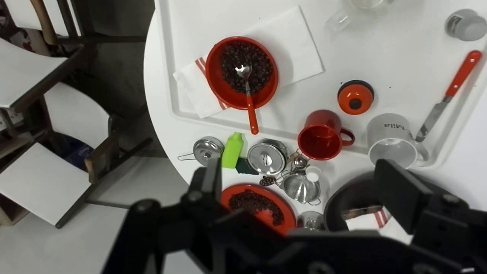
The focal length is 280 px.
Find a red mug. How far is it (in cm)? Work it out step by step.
Position in the image: (322, 143)
Opposite edges: (303, 152), (340, 121)
Size in the image = sqrt((340 - 303)^2 + (152 - 121)^2) = 48 px
Real size ≈ 10.4 cm
Depth = focal length * real size / size in the image = 280 * 10.4 / 48 = 60.7 cm
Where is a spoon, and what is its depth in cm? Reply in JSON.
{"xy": [244, 70], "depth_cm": 62.2}
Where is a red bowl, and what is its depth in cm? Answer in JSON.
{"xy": [234, 98], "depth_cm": 64.6}
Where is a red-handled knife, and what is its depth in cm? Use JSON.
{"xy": [474, 56], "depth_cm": 48.1}
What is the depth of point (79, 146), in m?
1.933
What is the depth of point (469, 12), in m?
0.445
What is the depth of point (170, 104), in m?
0.751
